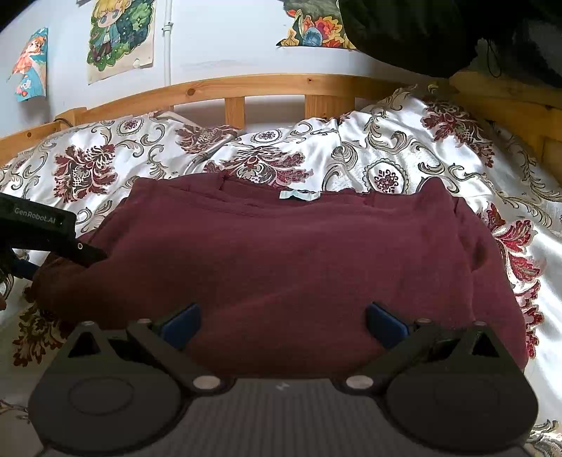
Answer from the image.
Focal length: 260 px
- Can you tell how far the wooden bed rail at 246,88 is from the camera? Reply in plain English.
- The wooden bed rail at 246,88 sits 543 millimetres from the camera.
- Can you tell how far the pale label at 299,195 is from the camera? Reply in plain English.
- The pale label at 299,195 sits 335 millimetres from the camera.
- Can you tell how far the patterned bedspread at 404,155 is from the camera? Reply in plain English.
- The patterned bedspread at 404,155 sits 346 millimetres from the camera.
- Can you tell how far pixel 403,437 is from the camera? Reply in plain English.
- Pixel 403,437 sits 38 millimetres from the camera.
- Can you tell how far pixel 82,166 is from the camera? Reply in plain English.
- Pixel 82,166 sits 392 millimetres from the camera.
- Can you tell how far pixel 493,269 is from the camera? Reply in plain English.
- Pixel 493,269 sits 139 millimetres from the camera.
